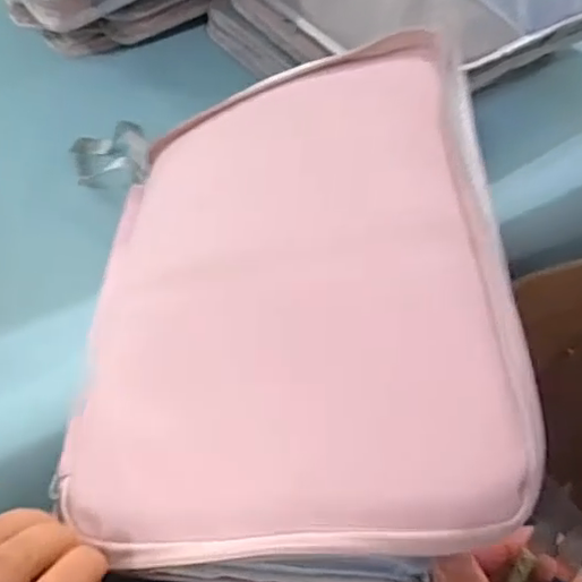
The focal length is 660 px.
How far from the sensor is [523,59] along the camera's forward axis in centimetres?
57.8

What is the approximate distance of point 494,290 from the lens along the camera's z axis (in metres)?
0.310

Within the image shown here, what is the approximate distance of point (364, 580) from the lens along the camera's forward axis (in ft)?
1.123

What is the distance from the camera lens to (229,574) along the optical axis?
328 mm

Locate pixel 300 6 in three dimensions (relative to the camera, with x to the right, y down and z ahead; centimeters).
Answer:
(0.5, -23.0, 55.1)

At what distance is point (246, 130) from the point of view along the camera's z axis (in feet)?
1.355

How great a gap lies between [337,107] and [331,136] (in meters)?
0.019

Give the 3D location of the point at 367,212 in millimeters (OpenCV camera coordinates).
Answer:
(38, -40, 353)

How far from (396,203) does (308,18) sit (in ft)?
0.870

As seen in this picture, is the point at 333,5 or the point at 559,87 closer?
the point at 333,5

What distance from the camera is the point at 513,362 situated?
0.960ft

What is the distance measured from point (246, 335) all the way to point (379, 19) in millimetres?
308

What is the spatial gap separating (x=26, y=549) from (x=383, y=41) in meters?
0.335

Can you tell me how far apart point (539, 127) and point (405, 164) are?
340 mm

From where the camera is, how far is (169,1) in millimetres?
576

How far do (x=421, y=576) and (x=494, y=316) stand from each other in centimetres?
14.3

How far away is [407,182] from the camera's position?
0.347 metres

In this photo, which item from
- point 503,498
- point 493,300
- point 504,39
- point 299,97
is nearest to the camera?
point 503,498

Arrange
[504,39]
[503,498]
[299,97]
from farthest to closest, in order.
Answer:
[504,39], [299,97], [503,498]

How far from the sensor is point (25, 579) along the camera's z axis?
0.250 metres

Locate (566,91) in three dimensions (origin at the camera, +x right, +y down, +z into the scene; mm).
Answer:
(240, -176, 636)

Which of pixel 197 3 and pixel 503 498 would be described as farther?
pixel 197 3

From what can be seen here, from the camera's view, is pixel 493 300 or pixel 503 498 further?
pixel 493 300
